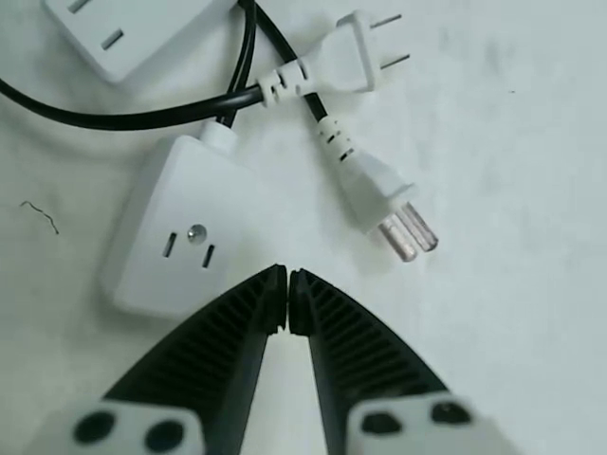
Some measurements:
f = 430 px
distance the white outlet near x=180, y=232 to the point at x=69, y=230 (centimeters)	4
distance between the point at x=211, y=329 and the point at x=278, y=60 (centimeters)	9
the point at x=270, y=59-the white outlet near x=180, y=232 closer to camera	white outlet near x=180, y=232
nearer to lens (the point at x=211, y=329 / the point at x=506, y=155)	point at x=211, y=329
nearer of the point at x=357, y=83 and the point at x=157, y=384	point at x=157, y=384
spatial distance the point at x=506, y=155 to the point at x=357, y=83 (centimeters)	6
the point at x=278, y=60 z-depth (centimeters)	14
